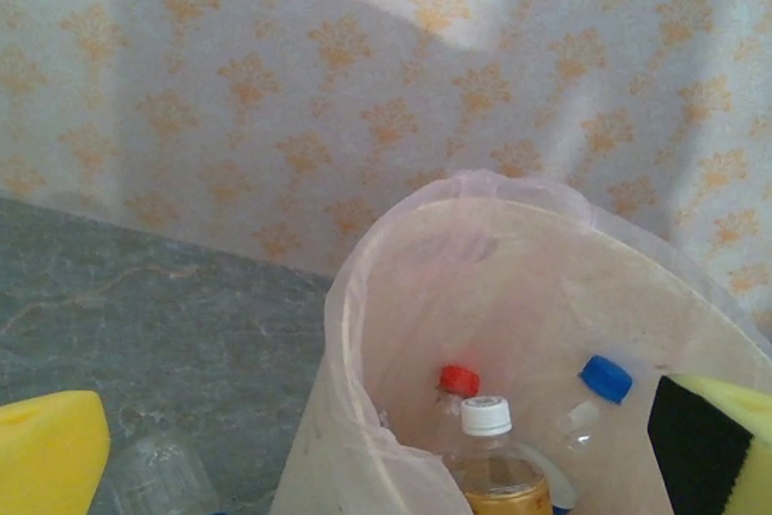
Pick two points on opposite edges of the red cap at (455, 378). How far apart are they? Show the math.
Real size ≈ 2.9 cm
Edges: (442, 374), (478, 387)
Apparent size = √((478 − 442)² + (387 − 374)²) = 38 px
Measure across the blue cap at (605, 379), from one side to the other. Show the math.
Real size ≈ 2.4 cm
Edges: (596, 394), (616, 364)
Apparent size = √((616 − 596)² + (394 − 364)²) = 36 px
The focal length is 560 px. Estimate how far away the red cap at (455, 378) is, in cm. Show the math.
Distance = focal length × real size / apparent size = 560 × 2.9 / 38 = 42.7 cm
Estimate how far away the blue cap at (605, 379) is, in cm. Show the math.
Distance = focal length × real size / apparent size = 560 × 2.4 / 36 = 37.3 cm
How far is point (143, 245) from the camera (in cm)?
62.2
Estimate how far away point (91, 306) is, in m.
0.54
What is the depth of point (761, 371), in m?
0.31
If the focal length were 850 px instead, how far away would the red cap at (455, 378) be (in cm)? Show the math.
Distance = focal length × real size / apparent size = 850 × 2.9 / 38 = 64.9 cm
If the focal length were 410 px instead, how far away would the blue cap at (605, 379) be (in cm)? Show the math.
Distance = focal length × real size / apparent size = 410 × 2.4 / 36 = 27.3 cm
